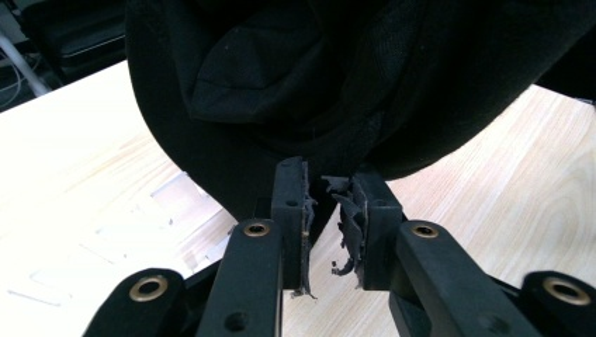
> Looking at this photo, what's the depth of the spot at pixel (x=156, y=163)?
Depth: 31.9 cm.
> Depth reading at the spot at pixel (x=564, y=183)?
The camera is 29.3 cm from the spot at pixel (x=564, y=183).
> The spot at pixel (x=564, y=183) to the spot at pixel (x=156, y=163), how far?
They're about 40.8 cm apart.
> What's the camera depth reading for the spot at pixel (x=227, y=188)?
The camera is 19.4 cm from the spot at pixel (x=227, y=188).
> Where along the depth axis is the spot at pixel (x=419, y=323), counting from the camera?
Estimated at 6.6 cm.
> Tell me the distance between the camera and the spot at pixel (x=68, y=318).
Around 21.0 cm.
